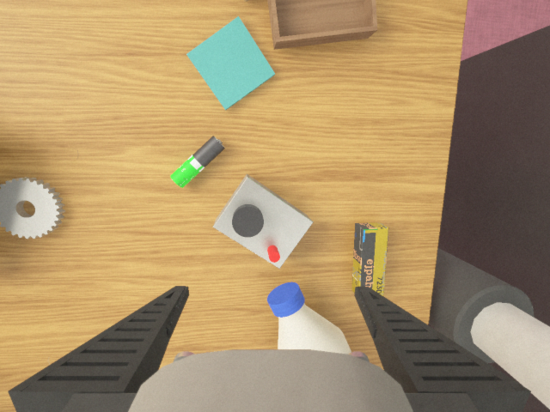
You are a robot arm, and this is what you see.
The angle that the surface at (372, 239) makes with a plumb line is 90 degrees.
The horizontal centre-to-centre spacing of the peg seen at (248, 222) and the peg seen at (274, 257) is 34 mm.
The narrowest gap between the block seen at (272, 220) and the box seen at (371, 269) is 49 mm.
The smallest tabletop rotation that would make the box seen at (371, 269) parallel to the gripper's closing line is 89 degrees.
